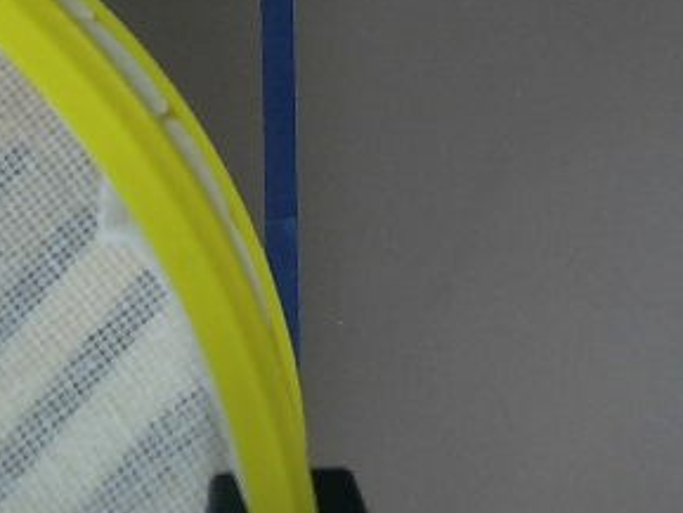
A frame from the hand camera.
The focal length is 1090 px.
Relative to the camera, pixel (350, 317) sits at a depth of 0.352 meters.
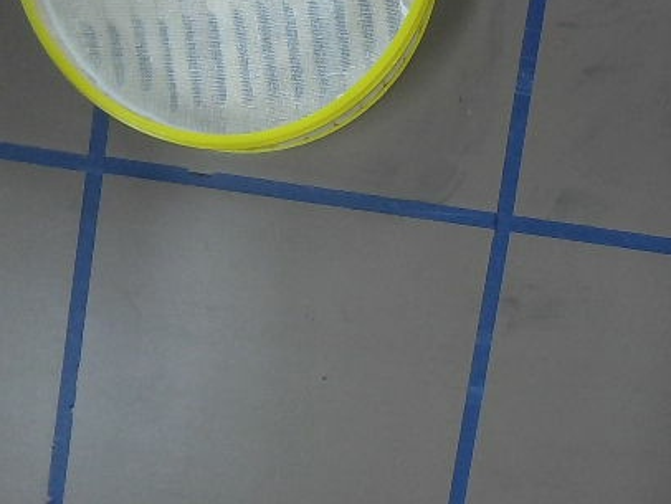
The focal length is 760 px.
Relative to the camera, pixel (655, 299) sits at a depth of 0.450 meters.
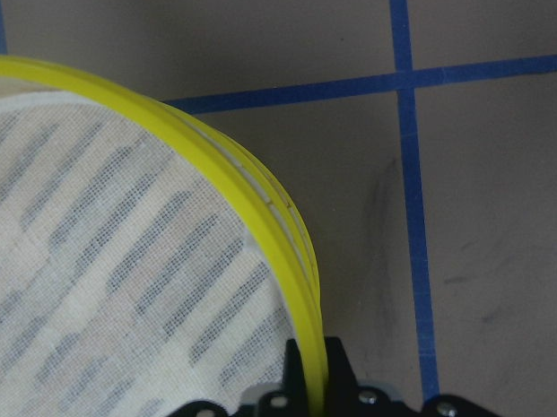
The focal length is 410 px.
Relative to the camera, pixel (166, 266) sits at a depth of 0.159 meters.
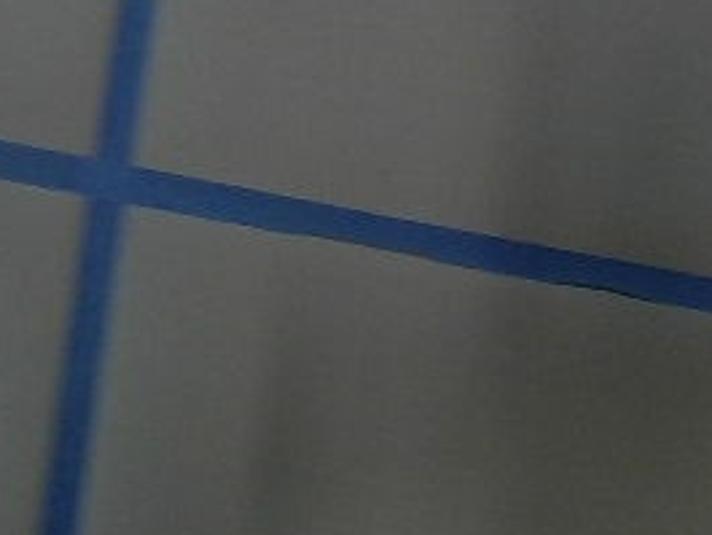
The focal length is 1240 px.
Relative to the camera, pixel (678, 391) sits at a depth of 0.344 meters.
